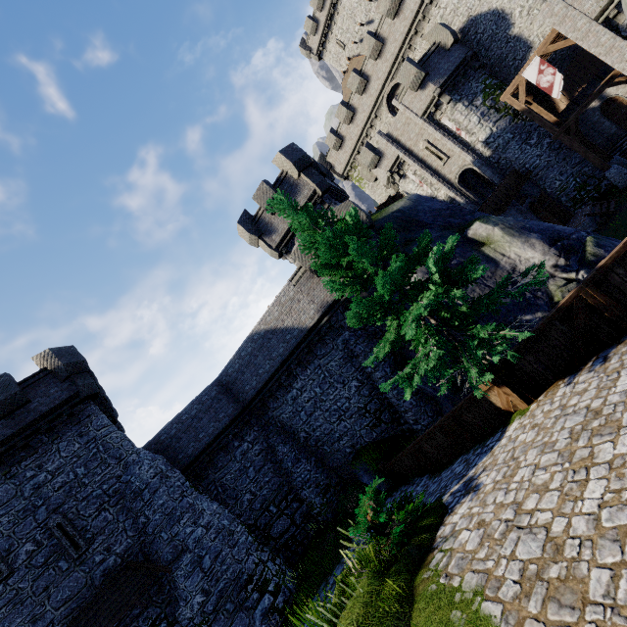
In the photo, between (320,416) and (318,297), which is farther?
(320,416)

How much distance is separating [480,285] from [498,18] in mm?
23960

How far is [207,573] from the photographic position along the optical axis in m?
13.8

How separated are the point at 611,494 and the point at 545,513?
3.06 feet

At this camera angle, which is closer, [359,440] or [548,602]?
[548,602]

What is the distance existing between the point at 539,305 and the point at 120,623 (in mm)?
21078

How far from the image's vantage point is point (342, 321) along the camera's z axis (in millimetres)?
16734

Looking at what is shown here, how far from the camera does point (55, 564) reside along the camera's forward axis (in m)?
13.1

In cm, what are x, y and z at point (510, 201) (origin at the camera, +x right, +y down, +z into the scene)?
(1254, -713, 1992)

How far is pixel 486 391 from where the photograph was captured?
29.9ft

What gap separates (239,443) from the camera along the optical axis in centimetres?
1927

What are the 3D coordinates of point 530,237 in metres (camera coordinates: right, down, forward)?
(9.09, -3.18, 13.13)

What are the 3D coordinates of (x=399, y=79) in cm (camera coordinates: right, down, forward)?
(675, -1839, 2467)

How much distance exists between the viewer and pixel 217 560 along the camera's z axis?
14.1 metres

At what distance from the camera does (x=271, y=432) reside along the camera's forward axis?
63.9 feet

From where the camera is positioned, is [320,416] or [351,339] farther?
[320,416]

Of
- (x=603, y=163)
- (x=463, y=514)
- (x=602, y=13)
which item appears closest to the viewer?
(x=463, y=514)

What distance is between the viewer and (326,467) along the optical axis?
18.6 meters

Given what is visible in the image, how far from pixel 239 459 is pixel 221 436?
1778mm

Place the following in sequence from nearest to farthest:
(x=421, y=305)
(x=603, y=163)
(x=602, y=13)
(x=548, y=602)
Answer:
(x=548, y=602) → (x=421, y=305) → (x=602, y=13) → (x=603, y=163)

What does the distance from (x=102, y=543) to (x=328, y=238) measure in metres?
16.4

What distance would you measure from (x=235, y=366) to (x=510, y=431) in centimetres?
1499

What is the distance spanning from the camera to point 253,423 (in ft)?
64.9
